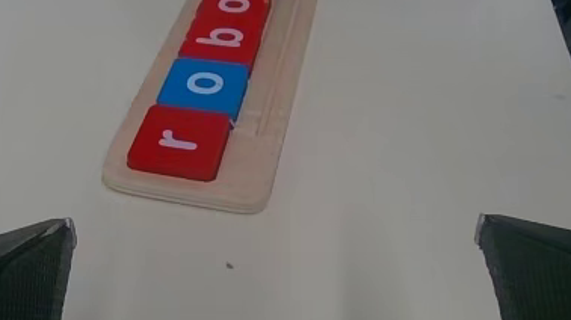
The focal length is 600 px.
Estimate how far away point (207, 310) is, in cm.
19.1
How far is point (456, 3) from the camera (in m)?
0.315
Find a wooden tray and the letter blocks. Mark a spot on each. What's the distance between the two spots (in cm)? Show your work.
Wooden tray: at (265, 104), depth ≈ 25.1 cm
Letter blocks: at (215, 67), depth ≈ 25.9 cm
Difference in the image plane ≈ 2.7 cm
Depth difference = 25.9 - 25.1 = 0.8 cm
Distance = √(difference in the image plane² + depth difference²) = √(2.7² + 0.8²) = 2.8 cm
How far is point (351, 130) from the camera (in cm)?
24.5
